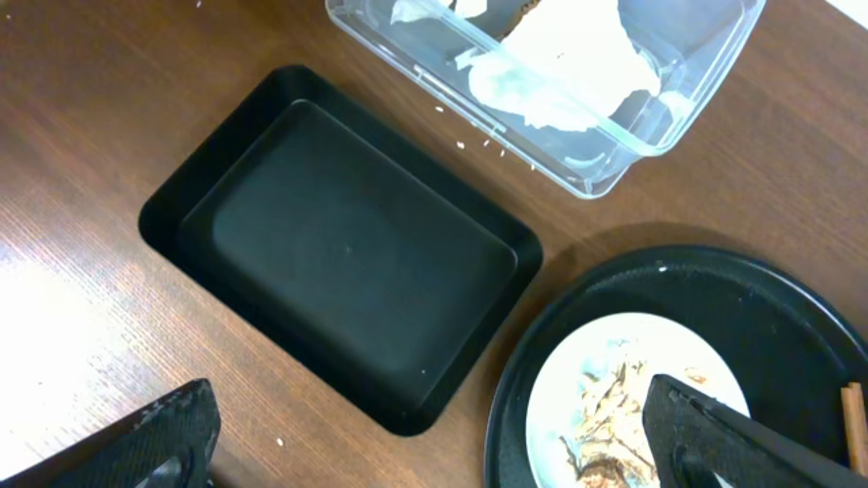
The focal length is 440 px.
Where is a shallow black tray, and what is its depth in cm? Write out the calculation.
Location: (308, 216)
Endpoints: (208, 138), (482, 347)
Size in the image = √((482 − 208)² + (347 − 138)²) = 345 px
Physical size ≈ 27.7 cm
Depth = focal length × physical size / size in the image = 440 × 27.7 / 345 = 35.3 cm
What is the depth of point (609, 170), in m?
0.389
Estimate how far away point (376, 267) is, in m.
0.374
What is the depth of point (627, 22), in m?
0.438
